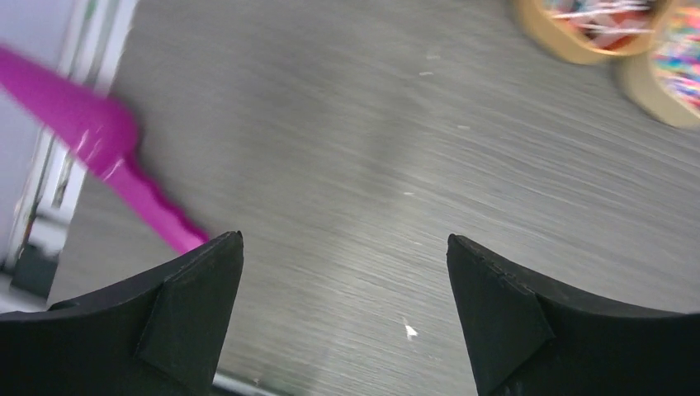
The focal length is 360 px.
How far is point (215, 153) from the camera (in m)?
0.306
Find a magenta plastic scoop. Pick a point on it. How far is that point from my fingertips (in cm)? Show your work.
Where the fingertips would meet: pixel (343, 243), depth ~ 14.9 cm
Magenta plastic scoop: pixel (88, 119), depth ~ 26.2 cm
Ahead = object depth - fingertip depth = 26.2 - 14.9 = 11.3 cm
Right of the fingertips ~ -19.2 cm
Down from the fingertips ~ -7.8 cm
Straight-line distance = sqrt(ahead**2 + right**2 + down**2) = sqrt(11.3**2 + (-19.2)**2 + (-7.8)**2) = 23.6 cm
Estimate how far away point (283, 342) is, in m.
0.327
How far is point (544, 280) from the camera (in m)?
0.095
